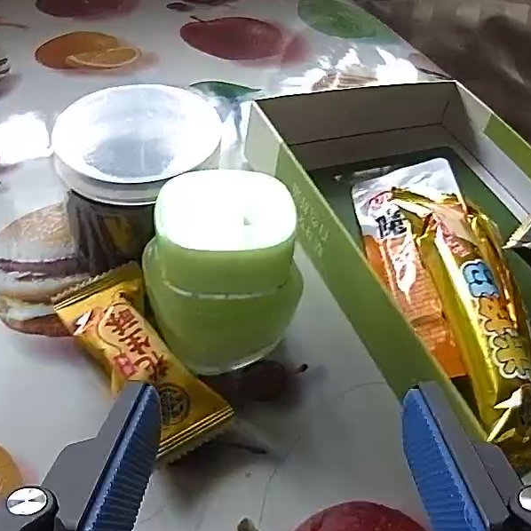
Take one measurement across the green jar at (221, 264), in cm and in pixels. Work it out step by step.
Physical span ~ 7.5 cm
Opposite edges: (213, 170), (231, 372)
Span in the image = sqrt((231 - 213)**2 + (372 - 170)**2) = 203 px
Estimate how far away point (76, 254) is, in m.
0.238
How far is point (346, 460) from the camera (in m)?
0.192
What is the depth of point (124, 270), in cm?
21.7
